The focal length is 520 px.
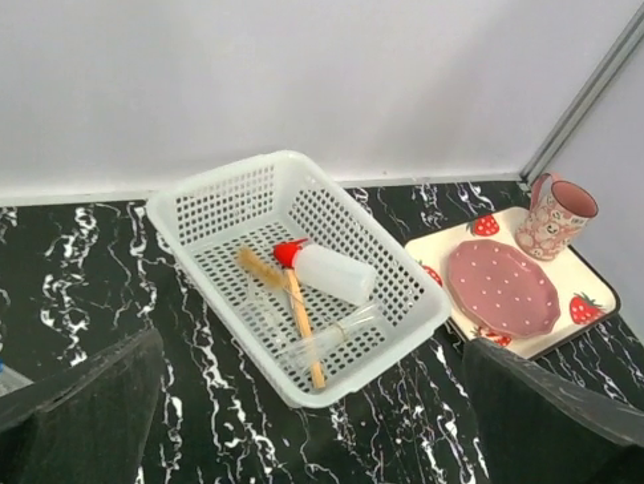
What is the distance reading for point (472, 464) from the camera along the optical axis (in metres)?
0.634

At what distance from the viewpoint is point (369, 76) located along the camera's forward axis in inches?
31.54

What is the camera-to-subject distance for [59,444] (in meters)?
0.085

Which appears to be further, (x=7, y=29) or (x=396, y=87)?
(x=396, y=87)

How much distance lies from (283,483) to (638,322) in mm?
701

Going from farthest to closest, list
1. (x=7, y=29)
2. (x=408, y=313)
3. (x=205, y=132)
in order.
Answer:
1. (x=205, y=132)
2. (x=408, y=313)
3. (x=7, y=29)

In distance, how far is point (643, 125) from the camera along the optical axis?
2.985 ft

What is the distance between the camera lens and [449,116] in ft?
3.043

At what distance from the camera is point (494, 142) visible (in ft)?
3.377

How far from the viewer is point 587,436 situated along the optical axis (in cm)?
8.0

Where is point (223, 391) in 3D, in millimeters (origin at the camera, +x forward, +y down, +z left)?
(615, 181, 119)

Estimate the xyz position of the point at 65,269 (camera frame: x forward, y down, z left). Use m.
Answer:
(0.671, 0.036, 0.335)

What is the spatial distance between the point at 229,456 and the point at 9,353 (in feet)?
0.910

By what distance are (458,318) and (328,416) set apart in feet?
0.881

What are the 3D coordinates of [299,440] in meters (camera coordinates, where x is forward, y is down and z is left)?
(0.598, 0.235, 0.027)

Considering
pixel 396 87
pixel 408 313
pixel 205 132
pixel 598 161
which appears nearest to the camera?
pixel 408 313

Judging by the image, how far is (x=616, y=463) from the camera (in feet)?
0.237

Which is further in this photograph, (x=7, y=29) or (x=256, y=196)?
(x=256, y=196)

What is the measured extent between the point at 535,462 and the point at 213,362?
578mm

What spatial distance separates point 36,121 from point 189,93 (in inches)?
7.71

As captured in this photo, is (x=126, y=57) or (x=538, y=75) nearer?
(x=126, y=57)

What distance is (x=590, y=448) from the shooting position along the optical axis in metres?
0.079

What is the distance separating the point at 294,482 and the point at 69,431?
0.531m
